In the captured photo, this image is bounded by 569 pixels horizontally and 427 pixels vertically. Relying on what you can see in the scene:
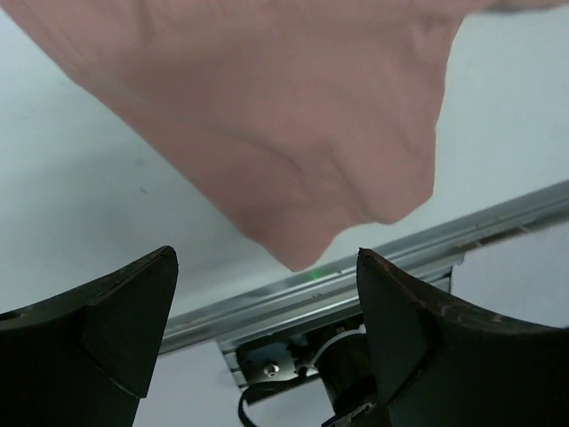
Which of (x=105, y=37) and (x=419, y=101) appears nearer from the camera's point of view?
(x=105, y=37)

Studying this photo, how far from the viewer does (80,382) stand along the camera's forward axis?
7.8 centimetres

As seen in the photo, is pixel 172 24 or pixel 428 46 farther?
pixel 428 46

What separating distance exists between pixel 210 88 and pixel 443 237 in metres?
0.248

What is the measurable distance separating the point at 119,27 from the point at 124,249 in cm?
13.9

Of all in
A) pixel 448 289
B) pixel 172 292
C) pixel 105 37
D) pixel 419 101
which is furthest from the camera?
pixel 448 289

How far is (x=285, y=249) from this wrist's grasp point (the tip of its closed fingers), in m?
0.119

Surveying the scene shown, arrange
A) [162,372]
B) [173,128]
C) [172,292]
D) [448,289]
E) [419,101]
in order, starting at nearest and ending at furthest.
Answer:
[172,292] < [173,128] < [419,101] < [162,372] < [448,289]

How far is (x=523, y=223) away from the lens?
1.117 ft

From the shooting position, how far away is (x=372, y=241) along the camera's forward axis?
0.967 feet

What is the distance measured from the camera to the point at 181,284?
0.271 meters

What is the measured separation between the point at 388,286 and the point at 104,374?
0.266 feet

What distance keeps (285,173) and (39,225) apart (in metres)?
0.160

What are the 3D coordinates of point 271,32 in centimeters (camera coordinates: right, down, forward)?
(-0.3, -10.1, 19.0)

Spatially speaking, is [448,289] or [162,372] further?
[448,289]

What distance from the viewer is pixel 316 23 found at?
19.2 centimetres

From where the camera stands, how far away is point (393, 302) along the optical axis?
0.326ft

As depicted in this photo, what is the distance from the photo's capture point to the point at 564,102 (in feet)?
0.879

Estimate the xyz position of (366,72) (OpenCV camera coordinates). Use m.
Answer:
(0.054, -0.088, 0.212)

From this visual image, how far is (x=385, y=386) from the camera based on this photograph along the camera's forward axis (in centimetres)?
10.8

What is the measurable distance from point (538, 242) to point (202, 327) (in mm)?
339

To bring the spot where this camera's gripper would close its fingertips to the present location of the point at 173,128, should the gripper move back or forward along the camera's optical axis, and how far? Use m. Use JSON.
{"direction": "forward", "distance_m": 0.053}

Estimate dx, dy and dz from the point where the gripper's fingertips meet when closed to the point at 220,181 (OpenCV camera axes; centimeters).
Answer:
(-3.1, -3.9, 7.7)

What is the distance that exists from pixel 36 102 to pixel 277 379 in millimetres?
308

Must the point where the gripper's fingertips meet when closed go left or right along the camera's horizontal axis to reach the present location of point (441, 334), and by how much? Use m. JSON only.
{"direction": "right", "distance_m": 0.038}

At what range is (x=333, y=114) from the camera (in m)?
0.218

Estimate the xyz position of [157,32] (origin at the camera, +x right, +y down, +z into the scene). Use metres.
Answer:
(-0.062, -0.095, 0.179)
